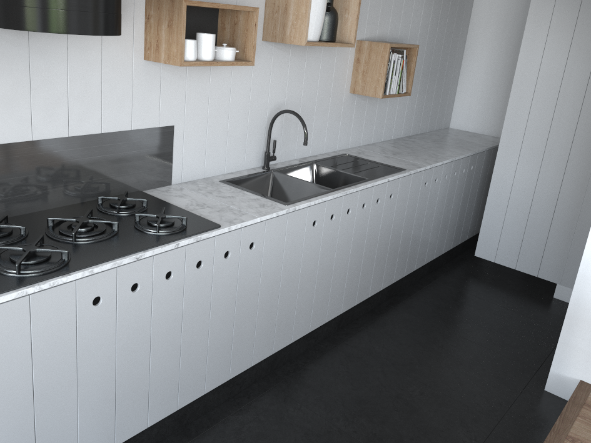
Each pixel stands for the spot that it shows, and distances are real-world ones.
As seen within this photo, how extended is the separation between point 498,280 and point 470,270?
0.21 m

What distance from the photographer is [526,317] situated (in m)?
3.74

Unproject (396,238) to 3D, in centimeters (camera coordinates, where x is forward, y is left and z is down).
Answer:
(356, -64, 11)

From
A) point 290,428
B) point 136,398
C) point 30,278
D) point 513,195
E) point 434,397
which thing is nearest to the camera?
point 30,278

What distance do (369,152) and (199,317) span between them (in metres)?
2.01

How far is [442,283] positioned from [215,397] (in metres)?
2.13

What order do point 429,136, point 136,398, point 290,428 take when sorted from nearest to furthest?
point 136,398 → point 290,428 → point 429,136

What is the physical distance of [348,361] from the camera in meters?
3.03

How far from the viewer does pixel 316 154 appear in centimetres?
360

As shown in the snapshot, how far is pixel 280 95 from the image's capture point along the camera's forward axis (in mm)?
3130

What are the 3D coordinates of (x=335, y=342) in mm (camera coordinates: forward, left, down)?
(3192, -225, 679)

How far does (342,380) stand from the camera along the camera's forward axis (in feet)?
9.41

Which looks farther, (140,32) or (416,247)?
(416,247)

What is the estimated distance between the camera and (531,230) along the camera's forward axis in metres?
4.07

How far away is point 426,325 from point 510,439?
3.11 ft

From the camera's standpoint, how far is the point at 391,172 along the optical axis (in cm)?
335

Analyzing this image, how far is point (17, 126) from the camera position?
1.99 meters

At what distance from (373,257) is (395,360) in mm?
610

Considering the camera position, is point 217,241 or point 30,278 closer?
point 30,278

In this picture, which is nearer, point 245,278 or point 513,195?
point 245,278

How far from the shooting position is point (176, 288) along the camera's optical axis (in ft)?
6.91

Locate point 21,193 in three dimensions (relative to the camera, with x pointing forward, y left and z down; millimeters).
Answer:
(2079, 1065, -108)

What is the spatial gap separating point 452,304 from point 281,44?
6.74 ft
